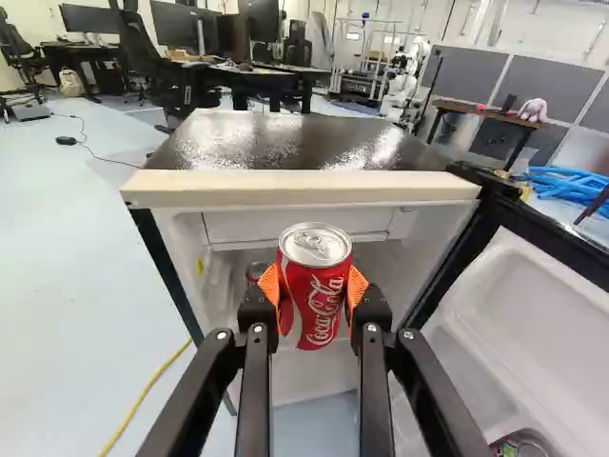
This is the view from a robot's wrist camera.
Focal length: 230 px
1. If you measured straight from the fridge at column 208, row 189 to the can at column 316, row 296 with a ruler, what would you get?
The distance of the fridge at column 208, row 189 from the can at column 316, row 296 is about 16.8 centimetres.
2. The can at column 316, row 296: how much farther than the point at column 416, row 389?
The can at column 316, row 296 sits deeper in the scene than the point at column 416, row 389, by 4.0 centimetres.
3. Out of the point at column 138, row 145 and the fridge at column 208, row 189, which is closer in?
Of the point at column 138, row 145 and the fridge at column 208, row 189, the one in front from the camera's view is the fridge at column 208, row 189.
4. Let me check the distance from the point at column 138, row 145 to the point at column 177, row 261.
As the crow flies, the point at column 138, row 145 to the point at column 177, row 261 is 297.7 centimetres.
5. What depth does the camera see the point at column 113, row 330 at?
The image puts the point at column 113, row 330 at a depth of 89.0 centimetres.
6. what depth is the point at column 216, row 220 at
In camera coordinates, the point at column 216, row 220 has a depth of 35.2 centimetres.
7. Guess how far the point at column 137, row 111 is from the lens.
Along the camera's viewing axis, the point at column 137, row 111 is 353.2 centimetres out.
